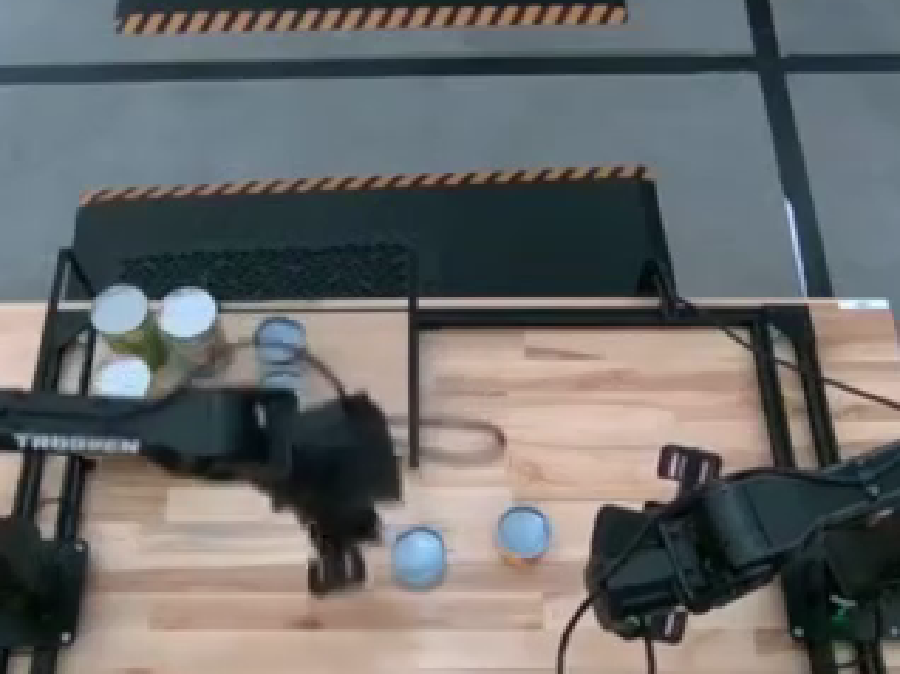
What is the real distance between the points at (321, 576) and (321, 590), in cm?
1.4
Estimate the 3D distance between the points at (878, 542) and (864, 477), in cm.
25.7
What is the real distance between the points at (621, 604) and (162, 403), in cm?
39.6
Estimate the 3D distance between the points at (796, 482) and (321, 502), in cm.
40.3
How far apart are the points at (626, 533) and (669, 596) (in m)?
0.10
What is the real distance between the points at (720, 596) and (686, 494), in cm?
17.0
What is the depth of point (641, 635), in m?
0.83
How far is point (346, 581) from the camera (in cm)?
81.6
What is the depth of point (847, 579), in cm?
90.2
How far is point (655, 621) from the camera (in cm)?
83.2
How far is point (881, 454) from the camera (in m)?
0.66
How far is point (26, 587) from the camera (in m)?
0.92
